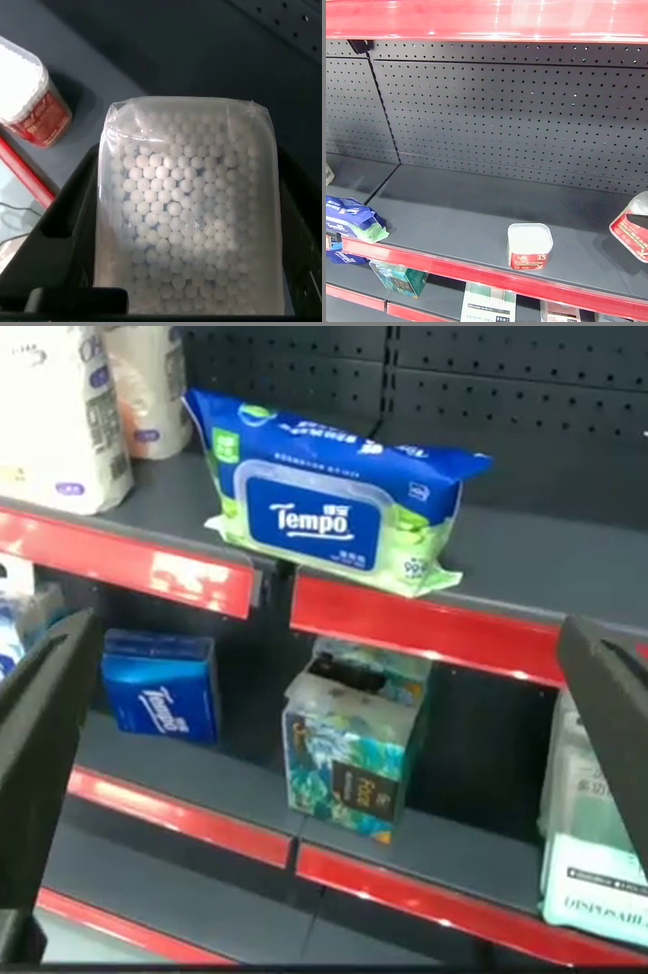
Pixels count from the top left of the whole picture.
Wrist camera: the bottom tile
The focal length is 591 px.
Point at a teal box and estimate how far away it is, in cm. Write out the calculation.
Pixel: (348, 749)
Opposite edges: (283, 717), (410, 753)
Apparent size = √((410 - 283)² + (753 - 717)²) = 132 px
Real size ≈ 13.8 cm
Depth = focal length × real size / apparent size = 591 × 13.8 / 132 = 61.8 cm
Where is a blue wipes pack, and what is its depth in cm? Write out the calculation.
Pixel: (333, 497)
Opposite edges: (210, 471), (452, 527)
Apparent size = √((452 - 210)² + (527 - 471)²) = 248 px
Real size ≈ 17.2 cm
Depth = focal length × real size / apparent size = 591 × 17.2 / 248 = 41.0 cm
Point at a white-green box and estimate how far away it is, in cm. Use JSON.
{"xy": [607, 848], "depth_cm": 63.3}
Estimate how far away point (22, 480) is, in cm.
51.5
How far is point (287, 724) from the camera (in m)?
0.643
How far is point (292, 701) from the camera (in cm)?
63.1
